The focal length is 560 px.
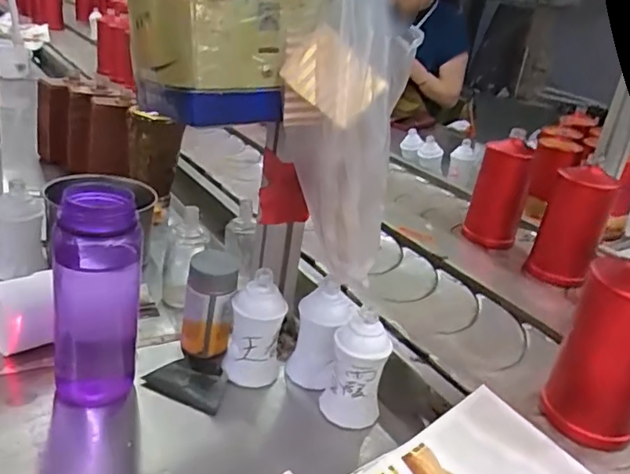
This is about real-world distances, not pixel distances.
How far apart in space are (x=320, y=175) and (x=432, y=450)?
255 mm

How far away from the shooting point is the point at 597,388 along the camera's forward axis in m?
0.516

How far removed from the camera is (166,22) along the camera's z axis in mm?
457

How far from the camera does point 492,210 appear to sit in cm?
93.6

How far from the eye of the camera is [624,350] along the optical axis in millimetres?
499

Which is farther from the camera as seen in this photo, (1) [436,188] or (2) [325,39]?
(1) [436,188]

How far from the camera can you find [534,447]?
46.6cm

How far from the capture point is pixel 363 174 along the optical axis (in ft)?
1.558

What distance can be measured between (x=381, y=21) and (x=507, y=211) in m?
0.553

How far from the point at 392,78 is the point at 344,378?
28.1cm

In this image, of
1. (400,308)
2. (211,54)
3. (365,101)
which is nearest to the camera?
(211,54)

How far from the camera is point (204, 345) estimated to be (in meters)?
0.596

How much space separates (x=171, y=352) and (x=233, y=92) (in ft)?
1.007

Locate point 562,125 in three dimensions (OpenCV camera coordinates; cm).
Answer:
(54.3, -24.5, 122.2)

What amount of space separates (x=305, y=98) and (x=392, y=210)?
1.896 feet

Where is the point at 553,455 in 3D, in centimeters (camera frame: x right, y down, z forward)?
(19.9, 18.2, 46.4)

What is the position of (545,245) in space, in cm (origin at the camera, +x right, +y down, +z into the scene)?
(36.1, 1.3, 87.0)

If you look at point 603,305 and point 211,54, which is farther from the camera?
point 603,305

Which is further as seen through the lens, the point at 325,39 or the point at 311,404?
the point at 311,404

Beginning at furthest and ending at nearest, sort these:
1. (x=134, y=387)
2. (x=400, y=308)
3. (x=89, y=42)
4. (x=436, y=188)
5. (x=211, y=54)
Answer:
1. (x=89, y=42)
2. (x=436, y=188)
3. (x=400, y=308)
4. (x=134, y=387)
5. (x=211, y=54)

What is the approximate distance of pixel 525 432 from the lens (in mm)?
477

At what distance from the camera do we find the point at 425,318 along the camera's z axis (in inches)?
27.26

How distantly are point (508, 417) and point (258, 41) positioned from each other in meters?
0.382
